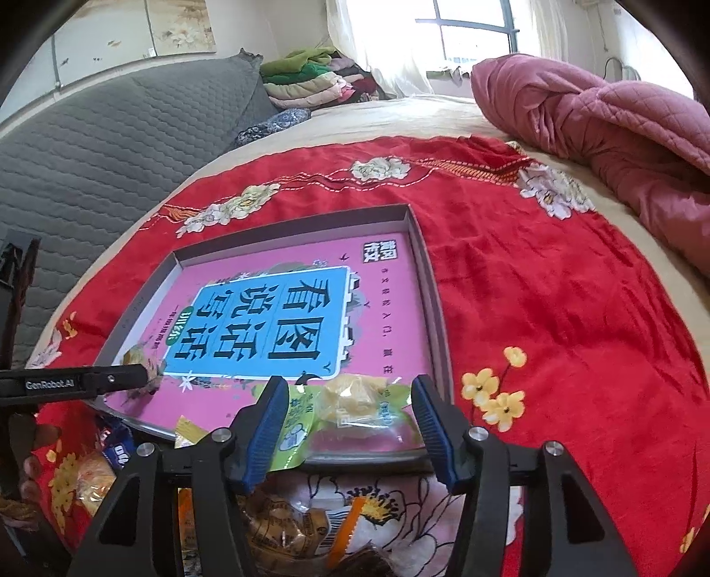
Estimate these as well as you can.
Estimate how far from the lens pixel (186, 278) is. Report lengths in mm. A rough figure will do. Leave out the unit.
292
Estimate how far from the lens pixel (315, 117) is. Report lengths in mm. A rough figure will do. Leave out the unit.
1115
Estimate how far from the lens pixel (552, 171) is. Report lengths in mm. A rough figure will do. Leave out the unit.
274
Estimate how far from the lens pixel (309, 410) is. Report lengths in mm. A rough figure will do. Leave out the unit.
114
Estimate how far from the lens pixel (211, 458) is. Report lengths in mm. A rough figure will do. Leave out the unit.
61
